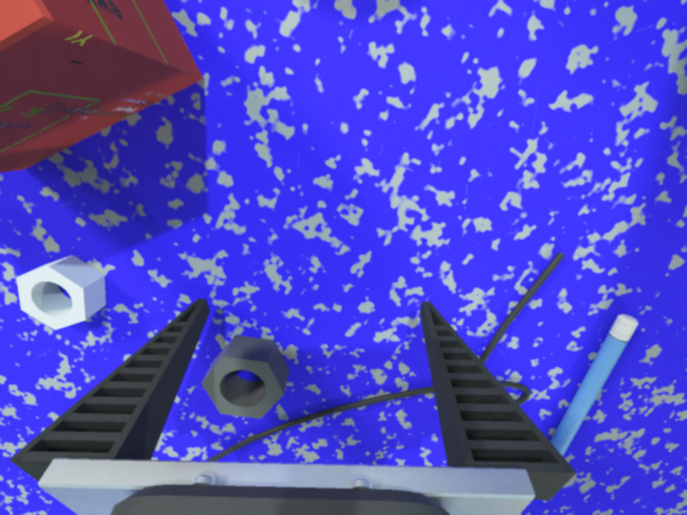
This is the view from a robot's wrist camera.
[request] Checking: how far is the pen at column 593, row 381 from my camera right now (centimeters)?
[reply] Roughly 16.4 centimeters.
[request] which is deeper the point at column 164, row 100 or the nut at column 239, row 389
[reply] The nut at column 239, row 389 is further away.
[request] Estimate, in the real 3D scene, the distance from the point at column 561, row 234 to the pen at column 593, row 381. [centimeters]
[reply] approx 7.8 centimeters
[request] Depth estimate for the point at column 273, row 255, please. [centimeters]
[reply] The depth is 14.8 centimeters.
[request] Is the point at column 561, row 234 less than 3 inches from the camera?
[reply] no
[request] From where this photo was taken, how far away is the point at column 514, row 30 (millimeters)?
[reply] The depth is 119 millimeters.
